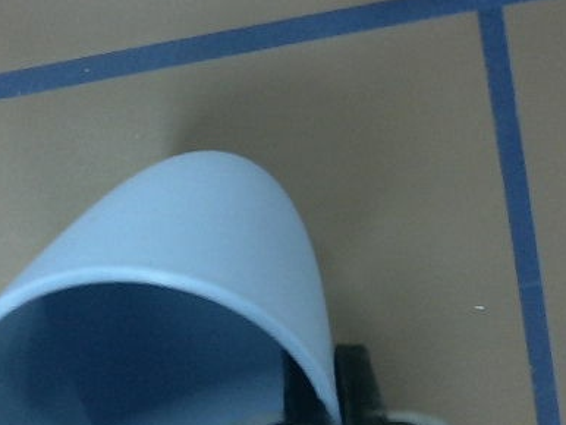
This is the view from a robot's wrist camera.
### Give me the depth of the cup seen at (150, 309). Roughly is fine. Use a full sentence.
The cup seen at (150, 309) appears at a camera distance of 9 inches.

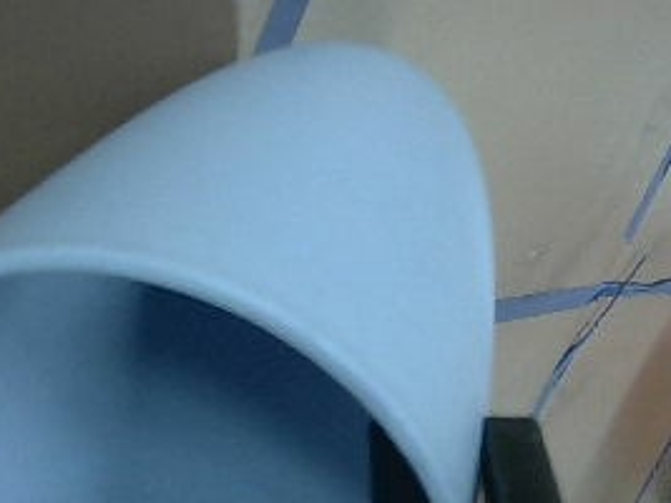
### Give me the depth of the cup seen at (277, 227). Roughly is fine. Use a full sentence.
The cup seen at (277, 227) appears at a camera distance of 6 inches.

